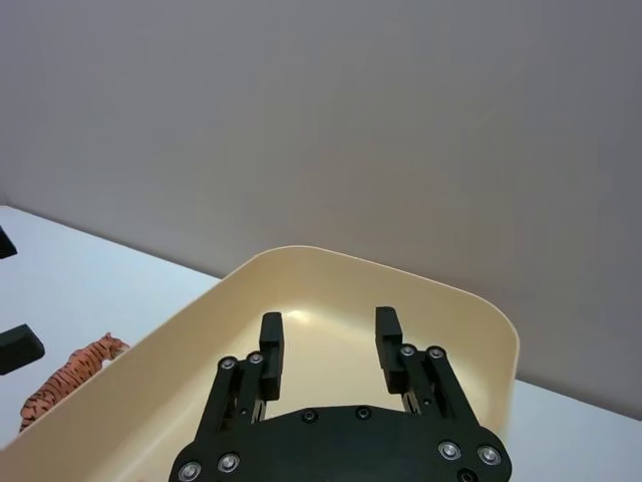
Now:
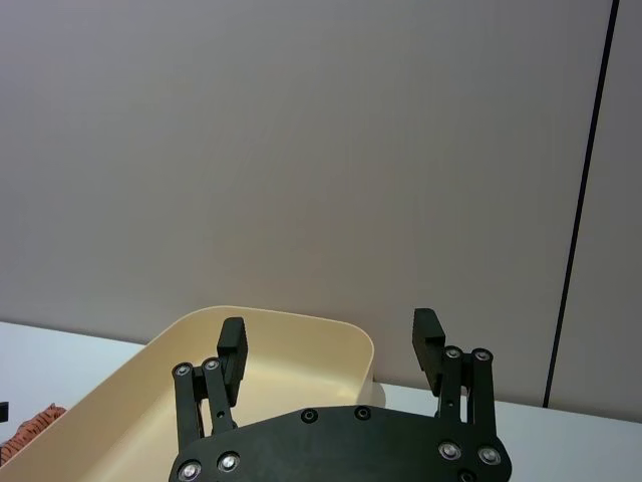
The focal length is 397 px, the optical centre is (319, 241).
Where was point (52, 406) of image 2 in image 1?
[108, 336]
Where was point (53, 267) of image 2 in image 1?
[115, 171]
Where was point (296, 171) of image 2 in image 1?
[464, 71]
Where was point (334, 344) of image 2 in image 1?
[453, 318]
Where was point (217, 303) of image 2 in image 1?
[303, 242]
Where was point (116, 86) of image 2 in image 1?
out of view
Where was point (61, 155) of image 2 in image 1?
[133, 25]
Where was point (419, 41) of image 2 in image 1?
out of view
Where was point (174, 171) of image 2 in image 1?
[278, 58]
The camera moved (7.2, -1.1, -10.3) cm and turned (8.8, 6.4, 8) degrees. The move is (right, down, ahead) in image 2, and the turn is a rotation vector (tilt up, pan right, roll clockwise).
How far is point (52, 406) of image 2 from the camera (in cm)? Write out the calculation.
Match in image 1: (108, 336)
Lens distortion: small
Without the rotation = (108, 336) rotated by (-8.8, -6.4, -8) degrees = (55, 449)
Parallax in y = 449 − 406 = 43 px
Pixels from centre = 449 − 241 = 208 px
Depth = (focal length × move down − pixels from centre × move ahead) / parallax = (397 × (-1.1) − 208 × (-10.3)) / 43 = (-436.7 − (-2142.4)) / 43 = 1705.7 / 43 = 39.7 cm
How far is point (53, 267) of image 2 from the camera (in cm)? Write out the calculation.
Match in image 1: (115, 171)
Lens distortion: small
Without the rotation = (115, 171) rotated by (-8.8, -6.4, -8) degrees = (54, 264)
Parallax in y = 264 − 267 = -3 px, too small to triangulate
Estimated depth ≈ 55.9 cm
